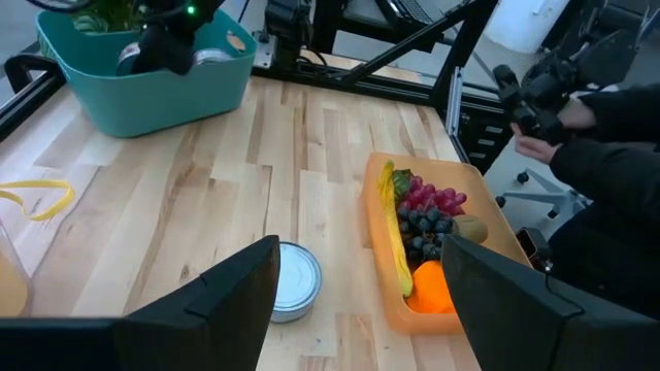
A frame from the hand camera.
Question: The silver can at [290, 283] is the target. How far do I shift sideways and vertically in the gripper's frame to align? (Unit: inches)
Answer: It's 2.2 in left and 6.4 in down in the gripper's frame.

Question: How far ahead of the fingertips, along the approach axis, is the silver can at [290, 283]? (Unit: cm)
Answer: About 20.5 cm along the axis.

